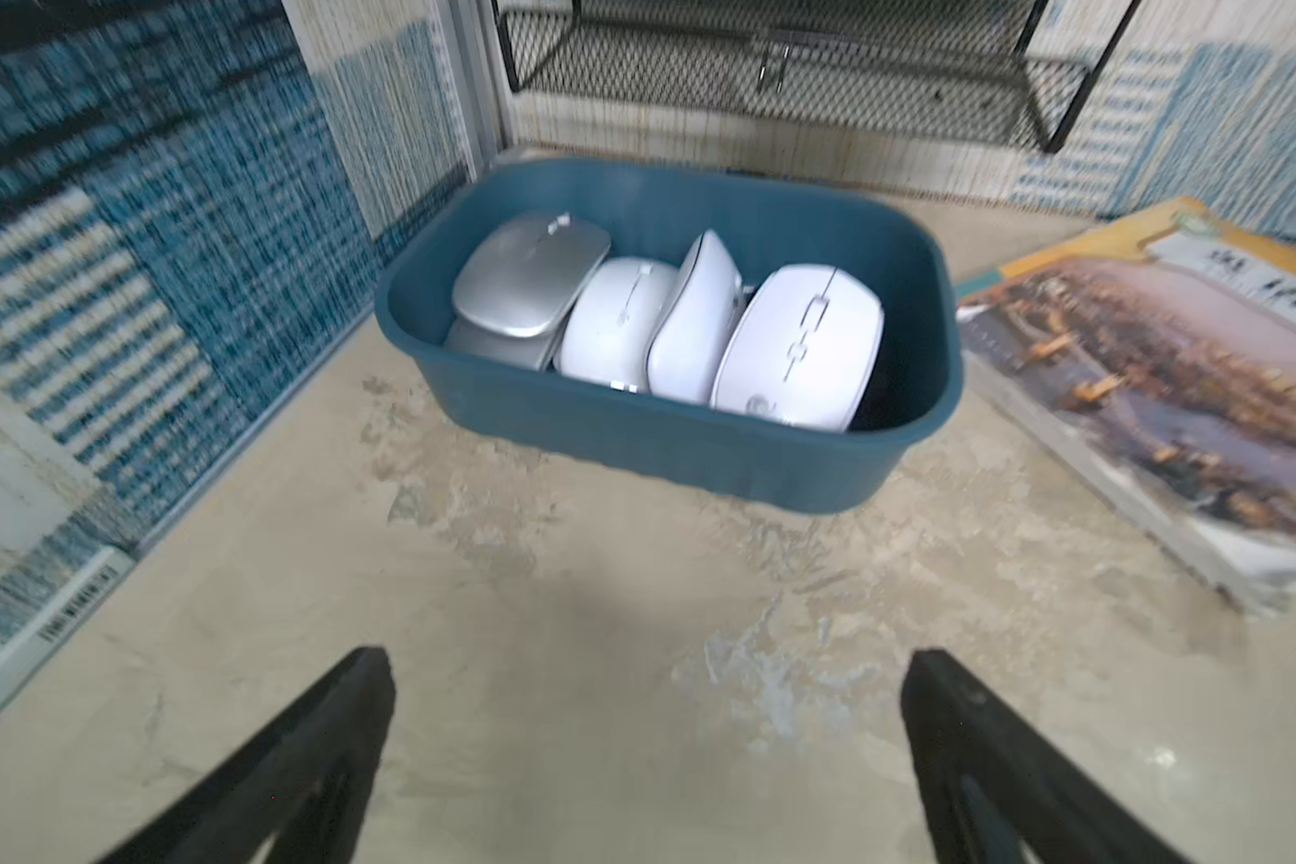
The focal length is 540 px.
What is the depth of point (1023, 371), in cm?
26.2
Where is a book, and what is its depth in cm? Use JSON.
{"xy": [1228, 376], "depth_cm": 25.7}
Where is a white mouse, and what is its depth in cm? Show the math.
Pixel: (794, 373)
Edge pixels: (738, 326), (870, 370)
Span in the image = sqrt((870 - 738)**2 + (370 - 326)**2) = 139 px
Real span ~ 5.7 cm
Depth = focal length * real span / span in the image = 540 * 5.7 / 139 = 22.1 cm
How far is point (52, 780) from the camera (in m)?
0.169
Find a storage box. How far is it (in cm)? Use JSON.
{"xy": [778, 223], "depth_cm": 30.2}
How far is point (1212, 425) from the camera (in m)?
0.237
